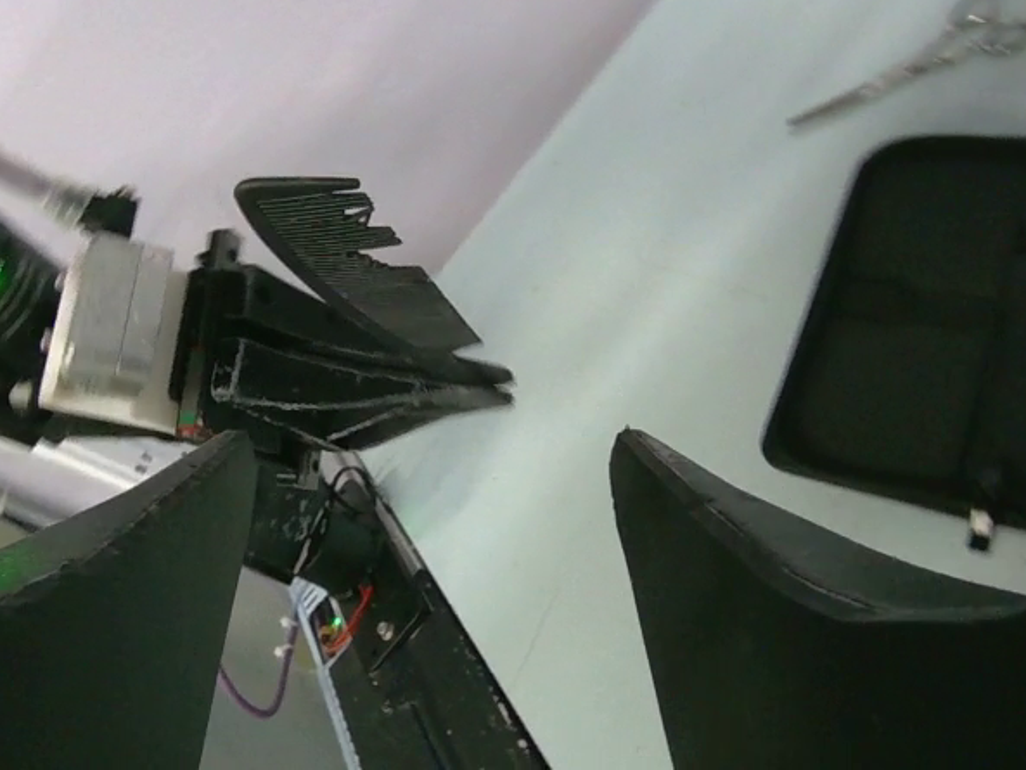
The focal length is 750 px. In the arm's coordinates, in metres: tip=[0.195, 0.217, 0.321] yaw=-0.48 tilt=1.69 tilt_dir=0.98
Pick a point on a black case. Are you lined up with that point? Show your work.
Black case: at (971, 398)
Spot straight below the gripper: below the picture
Gap right in the picture: about 0.100 m
Gap up in the picture: about 0.157 m
Picture right, in the arm's axes = (cos(yaw), sin(yaw)) = (cos(-0.48), sin(-0.48)) = (0.887, -0.462)
Picture up, in the arm's axes = (-sin(yaw), cos(yaw)) = (0.462, 0.887)
Move = gap right * picture right + gap up * picture up = 0.100 * (0.887, -0.462) + 0.157 * (0.462, 0.887) = (0.161, 0.093) m
Target = tip + move = (0.195, 0.217) + (0.161, 0.093) = (0.356, 0.310) m
Length of the move = sqrt(0.161^2 + 0.093^2) = 0.186 m
Lined up (within 0.02 m)? 0.186 >= 0.02, so no
